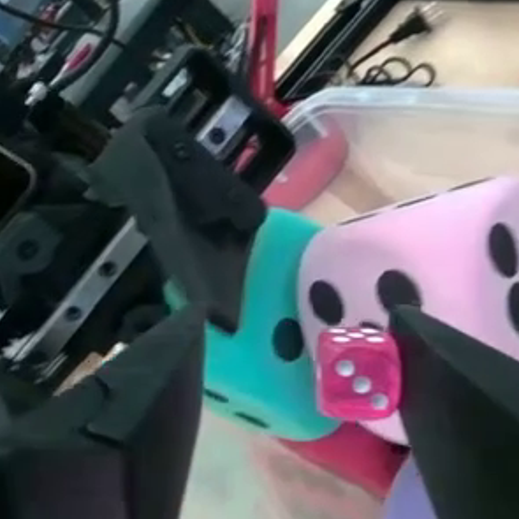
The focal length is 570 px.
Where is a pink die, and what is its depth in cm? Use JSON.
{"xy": [358, 352], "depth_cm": 10.1}
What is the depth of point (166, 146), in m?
0.185
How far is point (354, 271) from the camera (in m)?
0.192
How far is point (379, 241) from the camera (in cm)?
18.5
